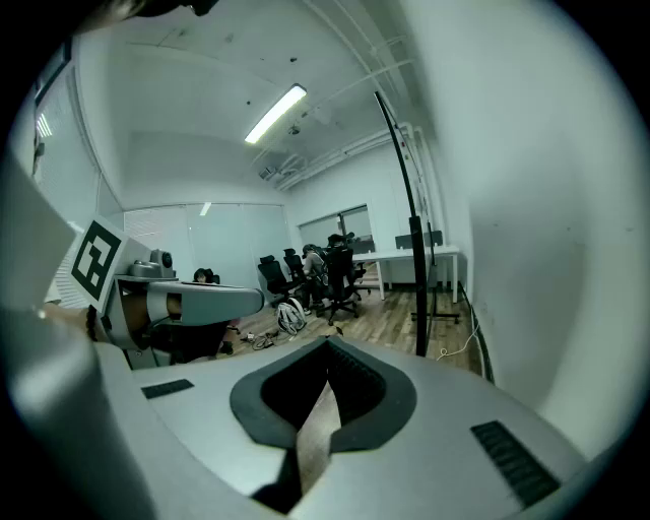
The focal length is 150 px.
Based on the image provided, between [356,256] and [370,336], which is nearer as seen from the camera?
[370,336]

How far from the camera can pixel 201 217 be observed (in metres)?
2.56

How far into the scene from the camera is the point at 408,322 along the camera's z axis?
171.6 centimetres

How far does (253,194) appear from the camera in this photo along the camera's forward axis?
3508 mm

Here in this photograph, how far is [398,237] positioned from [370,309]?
1393 mm

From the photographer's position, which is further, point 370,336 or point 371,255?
point 371,255

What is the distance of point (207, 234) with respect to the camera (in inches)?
104.35

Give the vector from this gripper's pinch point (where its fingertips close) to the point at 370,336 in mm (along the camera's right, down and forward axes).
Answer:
(537, 857, 1545)

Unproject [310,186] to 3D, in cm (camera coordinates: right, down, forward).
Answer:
(-39.9, -197.7, 391.3)

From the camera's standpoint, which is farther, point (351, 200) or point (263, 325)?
point (351, 200)

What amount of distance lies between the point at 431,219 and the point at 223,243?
4074 millimetres

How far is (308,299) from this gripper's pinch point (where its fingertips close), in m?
2.67

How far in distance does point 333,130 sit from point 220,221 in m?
3.26

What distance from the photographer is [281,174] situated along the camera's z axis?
12.222 feet

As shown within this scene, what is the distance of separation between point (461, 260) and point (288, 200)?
440.1 cm

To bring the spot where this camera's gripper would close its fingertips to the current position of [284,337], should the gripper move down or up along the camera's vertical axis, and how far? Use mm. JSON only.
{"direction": "down", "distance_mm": 1034}

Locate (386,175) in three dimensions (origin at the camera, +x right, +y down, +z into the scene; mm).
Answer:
(1230, -1687, 2730)

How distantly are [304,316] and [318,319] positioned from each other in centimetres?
26.9

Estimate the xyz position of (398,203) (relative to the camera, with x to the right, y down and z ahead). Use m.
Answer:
(1.414, -1.071, 2.688)

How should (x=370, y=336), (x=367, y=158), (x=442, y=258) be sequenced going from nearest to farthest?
1. (x=370, y=336)
2. (x=442, y=258)
3. (x=367, y=158)

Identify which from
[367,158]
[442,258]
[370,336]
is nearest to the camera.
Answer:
[370,336]

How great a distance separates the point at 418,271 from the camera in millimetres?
510

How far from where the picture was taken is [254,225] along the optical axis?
3.48 metres

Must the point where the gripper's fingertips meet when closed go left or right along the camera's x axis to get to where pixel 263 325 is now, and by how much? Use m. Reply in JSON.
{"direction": "left", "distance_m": 1.039}

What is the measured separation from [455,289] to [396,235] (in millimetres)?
1454

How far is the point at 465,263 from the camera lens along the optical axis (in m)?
1.77

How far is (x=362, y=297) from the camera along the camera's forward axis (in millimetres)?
2891
